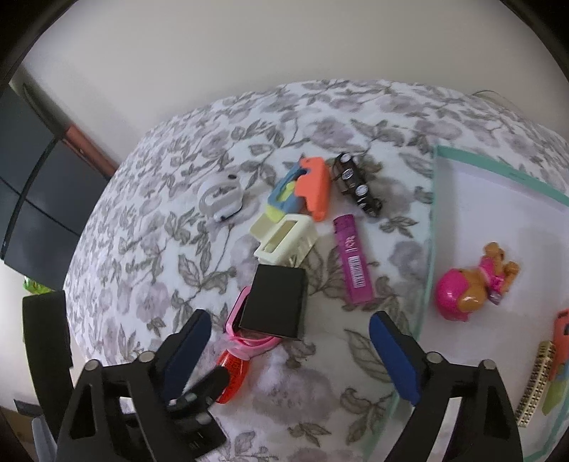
nearest pick (the point at x=286, y=114, the point at x=290, y=252): The point at x=290, y=252.
more remote of the point at x=411, y=166 and the point at x=269, y=396: The point at x=411, y=166.
the point at x=275, y=419 → the point at x=411, y=166 length: 0.284 m.
closer to camera (the point at x=297, y=75 vs the point at x=275, y=419): The point at x=275, y=419.
